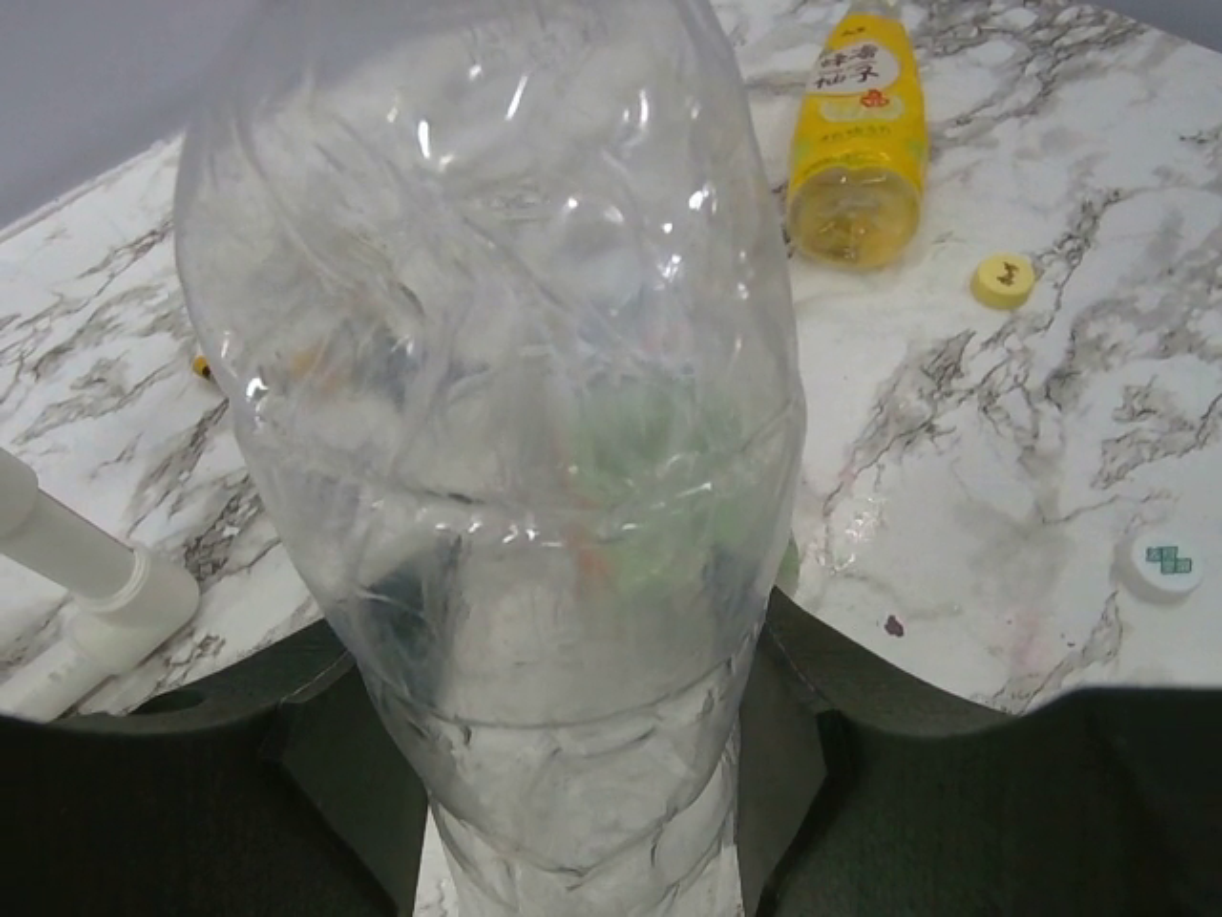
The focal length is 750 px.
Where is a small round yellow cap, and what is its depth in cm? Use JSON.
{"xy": [1003, 281], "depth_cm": 39.6}
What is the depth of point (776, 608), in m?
0.109
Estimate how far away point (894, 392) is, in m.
0.381
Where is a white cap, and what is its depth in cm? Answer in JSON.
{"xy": [1159, 562], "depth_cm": 31.7}
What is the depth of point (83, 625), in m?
0.317
